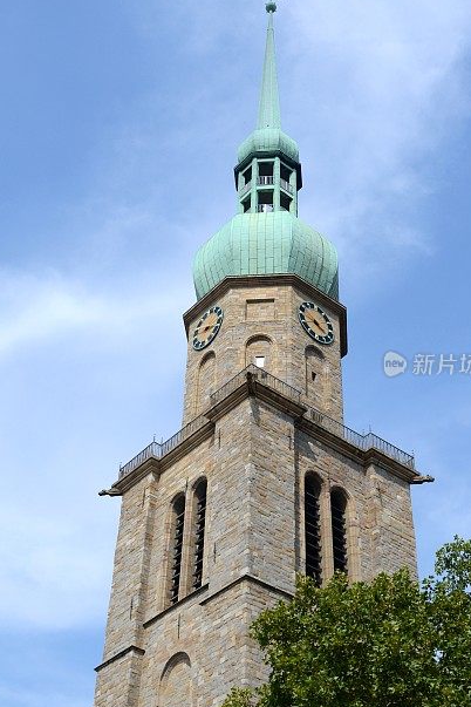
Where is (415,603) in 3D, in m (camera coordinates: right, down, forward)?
(3.70, 5.13, 22.86)

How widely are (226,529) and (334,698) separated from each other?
15.4m

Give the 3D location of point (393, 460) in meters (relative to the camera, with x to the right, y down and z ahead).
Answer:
(6.07, 4.10, 42.89)

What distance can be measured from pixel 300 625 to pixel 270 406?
1608 centimetres

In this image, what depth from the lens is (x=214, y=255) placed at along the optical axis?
4863 cm

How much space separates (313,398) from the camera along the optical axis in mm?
44000

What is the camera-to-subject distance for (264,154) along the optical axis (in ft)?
174

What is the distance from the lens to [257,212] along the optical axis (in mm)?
50143

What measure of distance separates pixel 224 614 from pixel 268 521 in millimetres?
3680

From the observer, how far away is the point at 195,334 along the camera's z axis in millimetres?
47736

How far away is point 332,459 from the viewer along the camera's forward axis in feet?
136

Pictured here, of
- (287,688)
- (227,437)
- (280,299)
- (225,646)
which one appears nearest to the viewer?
(287,688)

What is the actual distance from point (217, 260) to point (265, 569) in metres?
17.3

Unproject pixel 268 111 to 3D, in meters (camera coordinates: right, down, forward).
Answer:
(1.68, -12.11, 56.18)

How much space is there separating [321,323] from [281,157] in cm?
1022

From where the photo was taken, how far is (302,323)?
4575cm

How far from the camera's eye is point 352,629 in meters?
21.9

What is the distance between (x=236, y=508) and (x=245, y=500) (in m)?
0.52

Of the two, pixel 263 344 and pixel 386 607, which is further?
pixel 263 344

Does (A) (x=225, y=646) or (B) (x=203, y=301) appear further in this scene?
(B) (x=203, y=301)

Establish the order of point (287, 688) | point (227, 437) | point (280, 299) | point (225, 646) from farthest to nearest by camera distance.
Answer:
point (280, 299), point (227, 437), point (225, 646), point (287, 688)

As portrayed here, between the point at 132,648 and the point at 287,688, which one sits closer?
the point at 287,688

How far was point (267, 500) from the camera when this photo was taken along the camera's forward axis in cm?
3676
